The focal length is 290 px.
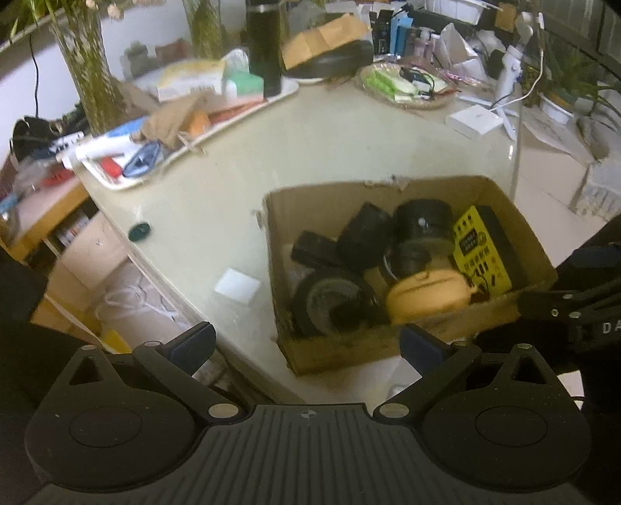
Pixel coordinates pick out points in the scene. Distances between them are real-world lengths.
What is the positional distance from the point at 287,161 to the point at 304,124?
0.11 metres

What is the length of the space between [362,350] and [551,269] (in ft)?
0.58

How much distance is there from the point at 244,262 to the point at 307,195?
0.10 meters

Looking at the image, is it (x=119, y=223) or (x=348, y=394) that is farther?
(x=119, y=223)

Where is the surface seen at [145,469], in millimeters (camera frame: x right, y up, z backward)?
(-30, -39, -37)

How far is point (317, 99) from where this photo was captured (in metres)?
0.51

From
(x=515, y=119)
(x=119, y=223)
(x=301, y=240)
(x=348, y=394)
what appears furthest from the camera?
(x=515, y=119)

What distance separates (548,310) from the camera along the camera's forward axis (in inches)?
5.35

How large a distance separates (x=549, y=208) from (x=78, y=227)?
6.201 ft

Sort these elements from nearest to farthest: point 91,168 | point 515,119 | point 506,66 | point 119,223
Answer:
point 119,223
point 91,168
point 506,66
point 515,119

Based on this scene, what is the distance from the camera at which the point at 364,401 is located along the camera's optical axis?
20.7cm

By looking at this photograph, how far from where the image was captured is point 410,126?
458 mm

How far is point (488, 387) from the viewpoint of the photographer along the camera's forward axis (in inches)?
2.40

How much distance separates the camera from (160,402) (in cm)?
5.8

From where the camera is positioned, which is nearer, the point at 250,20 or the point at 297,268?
the point at 297,268

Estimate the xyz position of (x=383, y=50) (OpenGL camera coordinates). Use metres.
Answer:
(0.234, 0.644, -0.701)

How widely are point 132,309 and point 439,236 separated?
0.82 metres

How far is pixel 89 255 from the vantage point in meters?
0.64

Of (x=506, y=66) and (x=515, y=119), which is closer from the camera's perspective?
(x=506, y=66)

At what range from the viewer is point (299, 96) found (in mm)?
519

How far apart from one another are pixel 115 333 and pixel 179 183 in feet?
1.90

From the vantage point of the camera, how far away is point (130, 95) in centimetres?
38.8

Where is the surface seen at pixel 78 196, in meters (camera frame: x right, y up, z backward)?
(-0.569, 0.154, -0.538)
